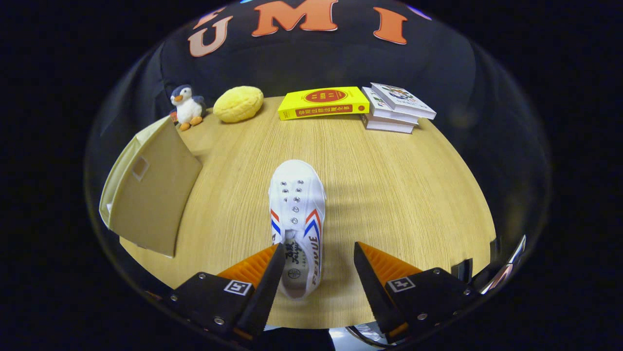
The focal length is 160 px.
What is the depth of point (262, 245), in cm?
22.2
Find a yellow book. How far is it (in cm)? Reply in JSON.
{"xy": [324, 102], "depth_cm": 39.7}
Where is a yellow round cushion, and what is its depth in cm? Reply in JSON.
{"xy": [238, 103], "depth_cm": 37.9}
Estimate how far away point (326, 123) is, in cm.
41.7
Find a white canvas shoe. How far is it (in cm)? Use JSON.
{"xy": [297, 215], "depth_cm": 19.2}
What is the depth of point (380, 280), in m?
0.08
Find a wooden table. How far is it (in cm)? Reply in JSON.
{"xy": [390, 185], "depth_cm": 29.2}
